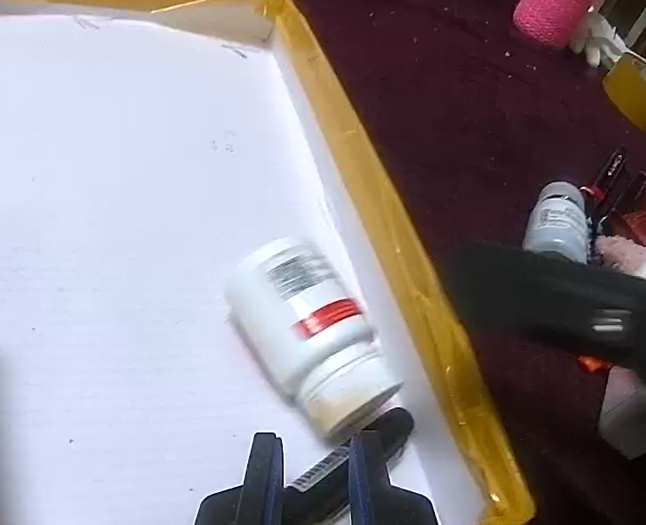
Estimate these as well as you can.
Is distance camera to the spot at pixel <100, 175> smaller than 90 millimetres? (Y/N)

N

Could you work out the distance between the spot at pixel <644, 130> and the spot at pixel <418, 214>? Answer in millimeters.

Around 457 millimetres

Pick the farther one: the spot at pixel <418, 214> or the spot at pixel <644, 130>.

The spot at pixel <644, 130>

How far does the camera sit from the spot at pixel <551, 72>? Answer in millimeters.

Around 511 millimetres

how far away is the spot at pixel <189, 342> from the camera in this shot
Answer in millimeters.

Around 162 millimetres

